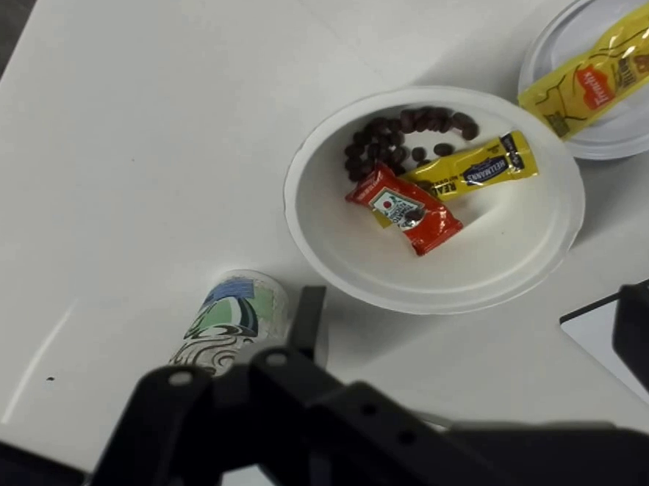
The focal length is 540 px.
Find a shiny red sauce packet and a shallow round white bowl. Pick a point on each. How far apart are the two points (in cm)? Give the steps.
Shiny red sauce packet: at (411, 208), depth ≈ 32.1 cm
Shallow round white bowl: at (510, 249), depth ≈ 32.1 cm
Difference across the image ≈ 6.4 cm
Depth difference = 32.1 - 32.1 = 0.0 cm
Distance = √(difference across the image² + depth difference²) = √(6.4² + 0.0²) = 6.4 cm
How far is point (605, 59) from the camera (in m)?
0.249
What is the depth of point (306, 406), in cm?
9.4
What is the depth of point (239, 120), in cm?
31.5
